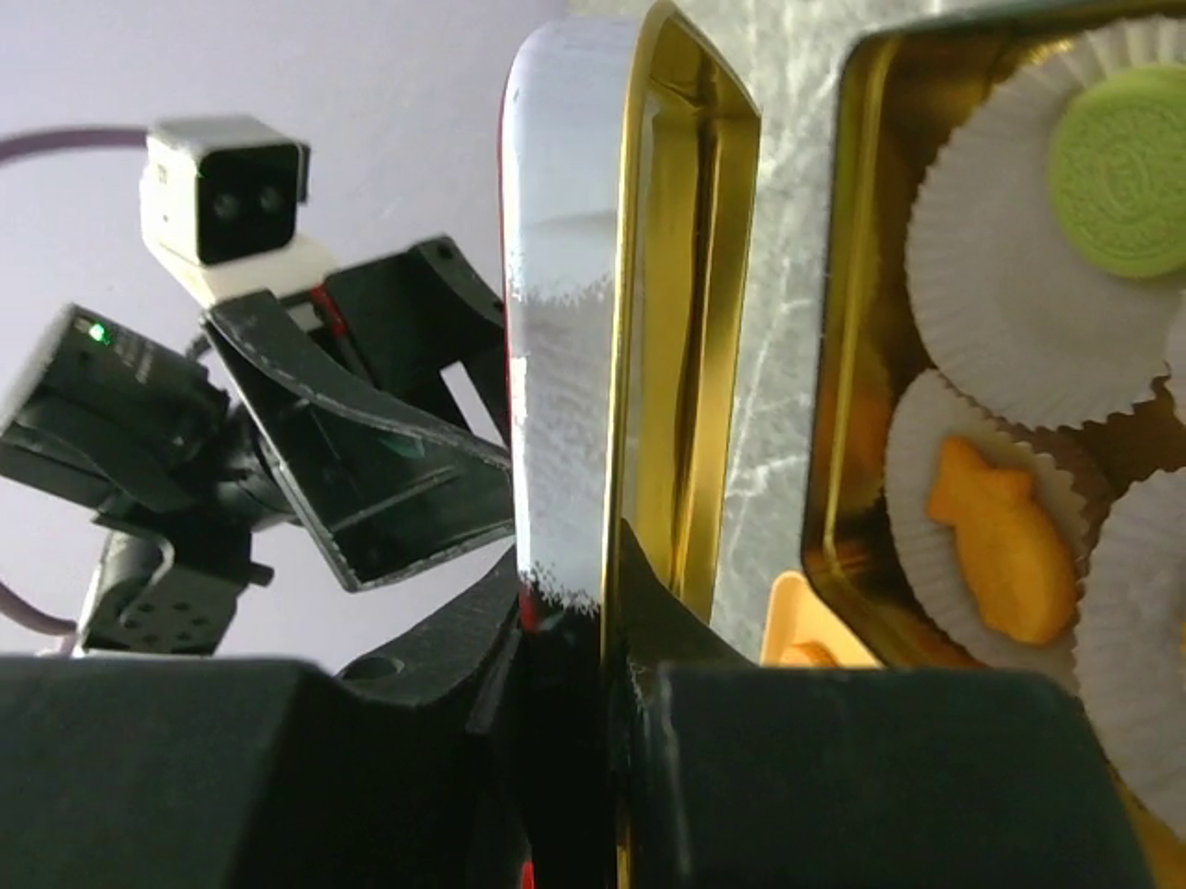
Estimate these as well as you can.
- What is the distance between the camera and the orange cookie seen at [1014, 556]?
[A] 20 cm
[B] 13 cm
[C] 5 cm
[D] 8 cm
- A
- If you measured the orange cookie seen at [1014, 556] with a tape, what would you get along its longest side?
[A] 3 cm
[B] 6 cm
- B
